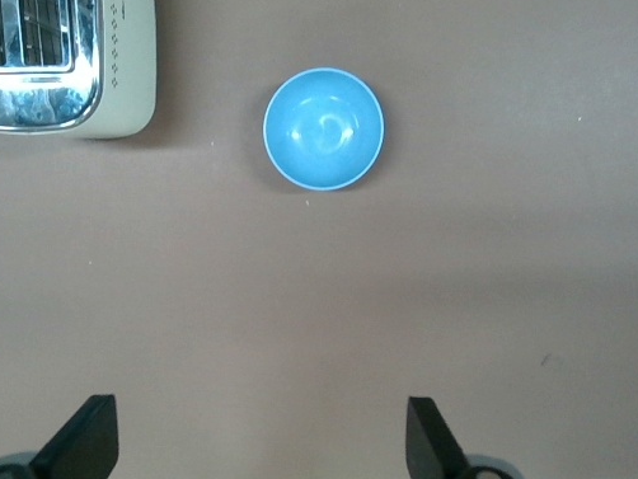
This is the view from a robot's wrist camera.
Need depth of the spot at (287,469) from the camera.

68 cm

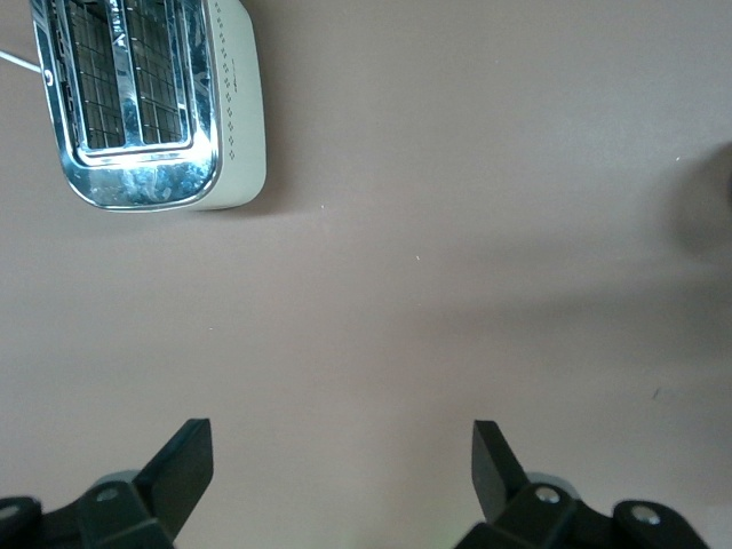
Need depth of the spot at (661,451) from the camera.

61 cm

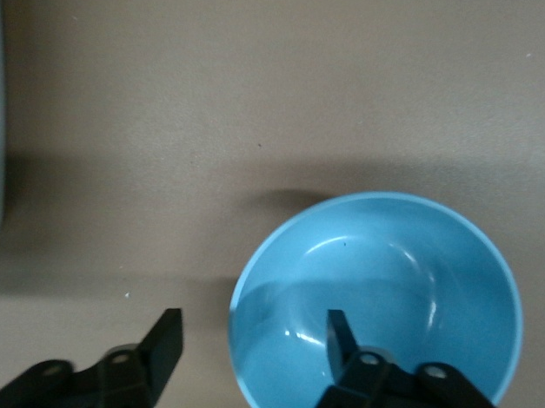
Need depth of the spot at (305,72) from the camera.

19 cm

